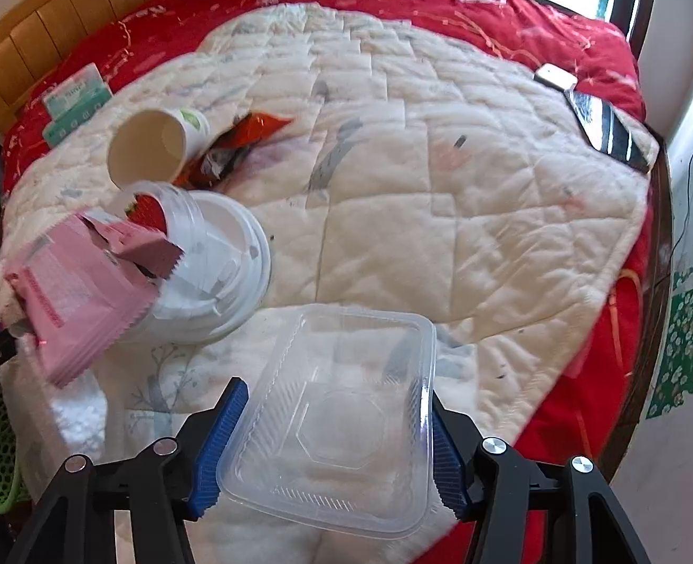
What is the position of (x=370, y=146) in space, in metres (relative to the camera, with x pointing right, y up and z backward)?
(0.017, 0.094, -0.212)

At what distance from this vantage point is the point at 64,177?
279 mm

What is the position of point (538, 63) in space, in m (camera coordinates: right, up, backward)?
(0.311, 0.352, -0.363)

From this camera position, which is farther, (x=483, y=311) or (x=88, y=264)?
(x=483, y=311)

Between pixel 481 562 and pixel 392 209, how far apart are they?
0.18m

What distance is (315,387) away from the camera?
12.2cm

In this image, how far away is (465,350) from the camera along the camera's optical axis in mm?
155

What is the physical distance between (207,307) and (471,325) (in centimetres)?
13.7

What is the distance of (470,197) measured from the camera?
0.19m

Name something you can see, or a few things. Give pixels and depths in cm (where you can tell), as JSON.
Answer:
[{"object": "tipped white plastic tub", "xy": [206, 270], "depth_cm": 15.3}, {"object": "wooden headboard", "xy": [63, 37]}, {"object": "dark remote", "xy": [607, 127]}, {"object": "orange snack wrapper", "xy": [248, 137], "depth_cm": 21.4}, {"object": "pink wrapper", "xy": [79, 291], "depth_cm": 9.6}, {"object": "clear plastic food tray", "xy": [342, 418]}]

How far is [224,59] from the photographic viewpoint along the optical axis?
1.330 feet

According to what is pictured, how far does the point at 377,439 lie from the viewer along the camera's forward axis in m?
0.11

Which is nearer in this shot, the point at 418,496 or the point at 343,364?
the point at 418,496

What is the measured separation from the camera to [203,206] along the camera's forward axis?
0.17 metres

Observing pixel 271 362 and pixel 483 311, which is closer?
pixel 271 362

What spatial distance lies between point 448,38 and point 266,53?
0.29 m

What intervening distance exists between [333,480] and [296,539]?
1.42 inches

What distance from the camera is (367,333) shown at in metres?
0.14
